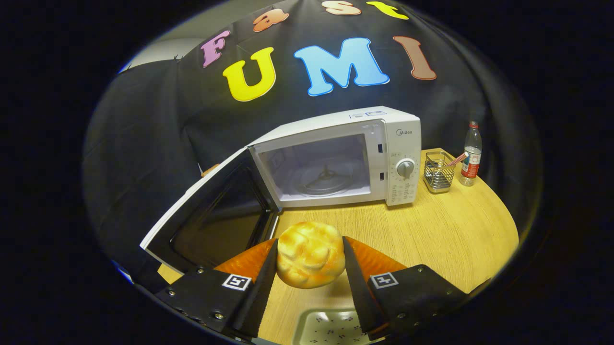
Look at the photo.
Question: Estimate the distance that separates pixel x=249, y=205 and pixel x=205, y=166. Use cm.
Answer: Roughly 81.5 centimetres.

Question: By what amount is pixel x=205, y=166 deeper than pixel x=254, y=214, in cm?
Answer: 54.8 centimetres farther.

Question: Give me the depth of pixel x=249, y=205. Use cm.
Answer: I'd say 31.2 centimetres.

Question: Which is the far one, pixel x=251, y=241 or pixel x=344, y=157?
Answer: Pixel x=344, y=157 is deeper.

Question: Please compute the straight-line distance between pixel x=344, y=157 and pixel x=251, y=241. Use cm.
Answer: Just about 42.6 centimetres.

